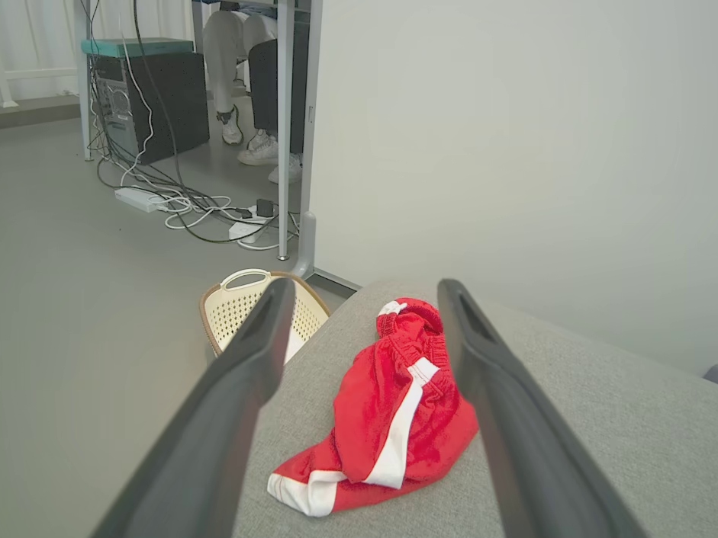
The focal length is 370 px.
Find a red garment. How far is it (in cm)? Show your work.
Pixel: (403, 433)
Edges: (339, 392), (450, 467)
Span in pixels = √((450 - 339)² + (467 - 392)²) = 134 px
Physical span ≈ 11.3 cm
Depth = focal length × physical span / span in pixels = 370 × 11.3 / 134 = 31.2 cm
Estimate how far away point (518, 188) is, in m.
0.747
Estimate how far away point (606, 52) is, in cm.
59.3
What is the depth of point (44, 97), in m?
2.432
